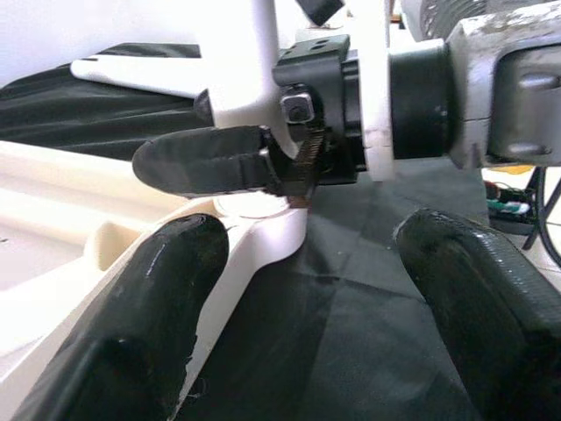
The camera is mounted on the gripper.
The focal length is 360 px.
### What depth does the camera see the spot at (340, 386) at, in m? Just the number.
0.152

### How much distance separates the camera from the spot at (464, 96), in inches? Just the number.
4.5

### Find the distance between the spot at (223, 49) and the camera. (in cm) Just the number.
15.3

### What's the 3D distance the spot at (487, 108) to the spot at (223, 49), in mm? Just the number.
107

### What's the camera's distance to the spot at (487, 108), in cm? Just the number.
11.4

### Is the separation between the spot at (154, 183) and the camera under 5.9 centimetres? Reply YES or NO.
NO

